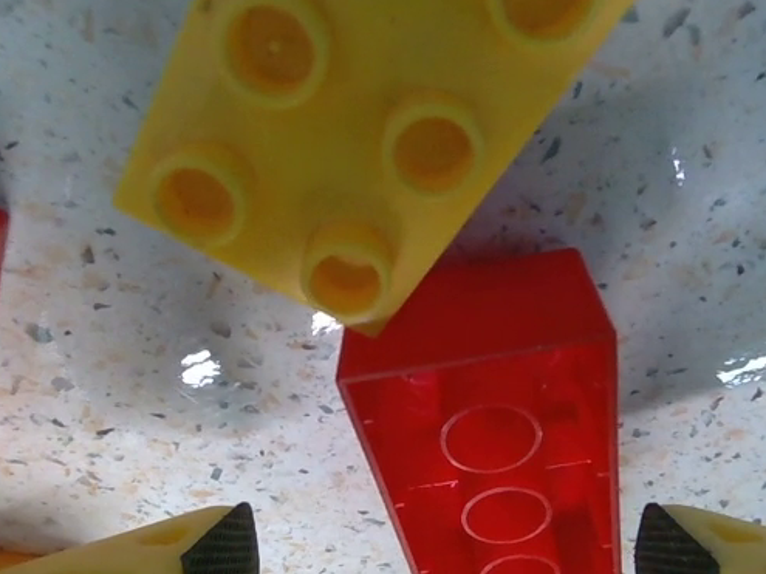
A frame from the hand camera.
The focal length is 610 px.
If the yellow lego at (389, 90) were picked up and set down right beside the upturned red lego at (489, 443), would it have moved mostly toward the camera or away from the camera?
away from the camera
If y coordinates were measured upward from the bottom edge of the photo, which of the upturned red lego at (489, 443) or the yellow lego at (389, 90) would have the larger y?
the yellow lego
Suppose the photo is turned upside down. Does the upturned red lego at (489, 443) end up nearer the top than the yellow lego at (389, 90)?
yes
